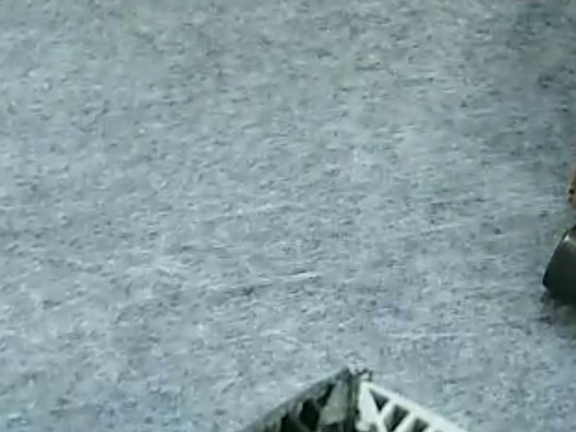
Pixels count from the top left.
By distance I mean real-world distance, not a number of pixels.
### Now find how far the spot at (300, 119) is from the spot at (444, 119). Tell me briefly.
It comes to 1.7 in.

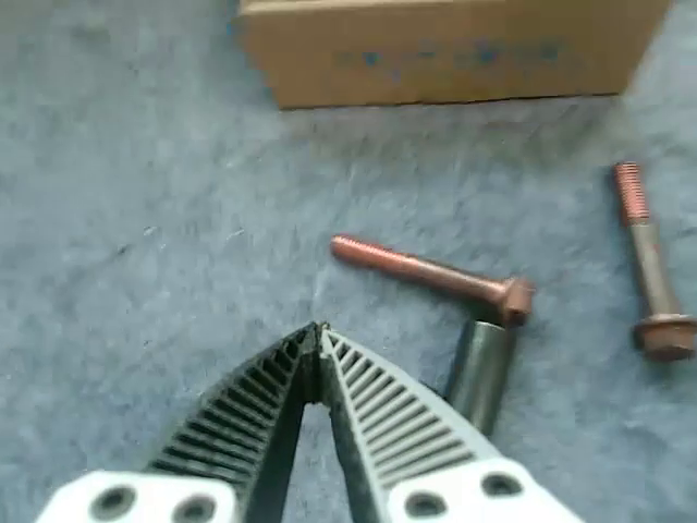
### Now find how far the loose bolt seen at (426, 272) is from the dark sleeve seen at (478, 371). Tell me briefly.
It comes to 1.5 in.

